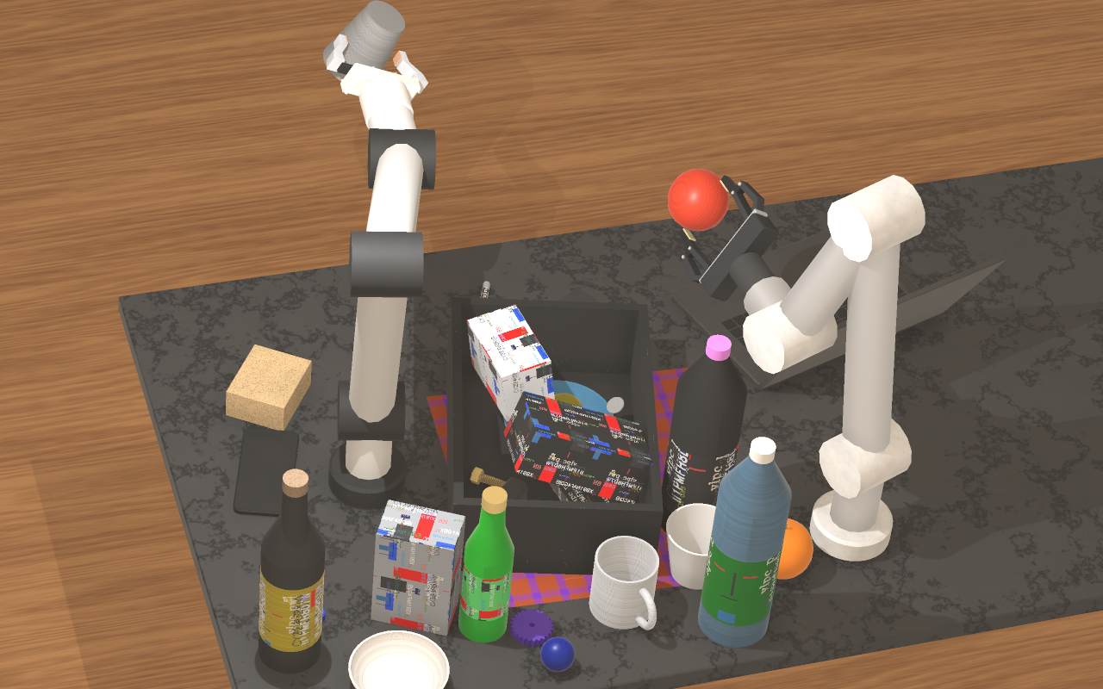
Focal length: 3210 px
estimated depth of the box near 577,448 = 4.00 m.
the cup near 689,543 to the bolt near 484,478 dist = 0.28 m.
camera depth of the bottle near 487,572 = 3.87 m.
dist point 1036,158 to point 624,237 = 1.65 m.
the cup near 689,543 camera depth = 4.08 m.
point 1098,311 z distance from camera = 4.50 m.
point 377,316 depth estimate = 3.77 m.
